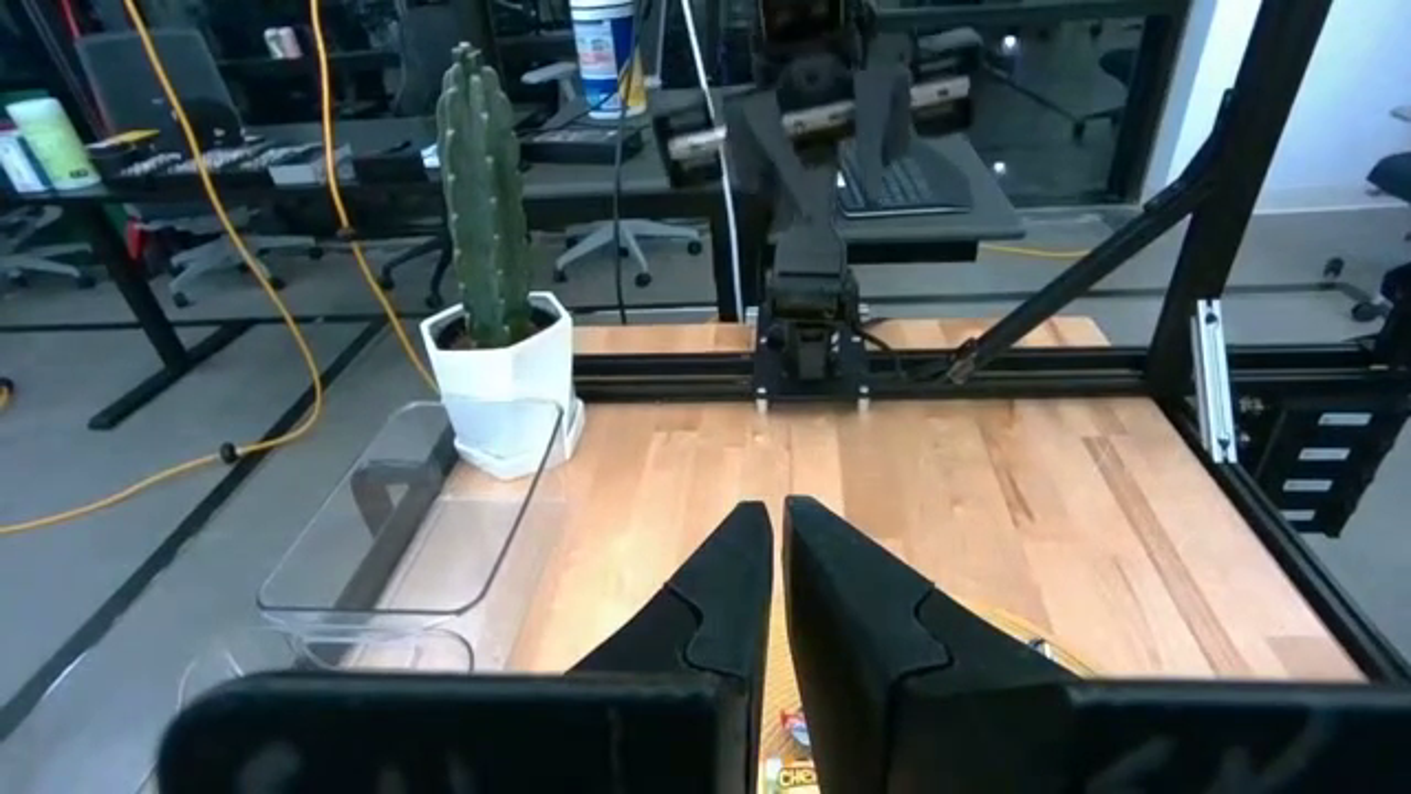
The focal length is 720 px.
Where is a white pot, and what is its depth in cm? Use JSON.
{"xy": [508, 387], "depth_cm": 65.0}
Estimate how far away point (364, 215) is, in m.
2.000
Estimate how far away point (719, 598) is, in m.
0.071
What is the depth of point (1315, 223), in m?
3.085
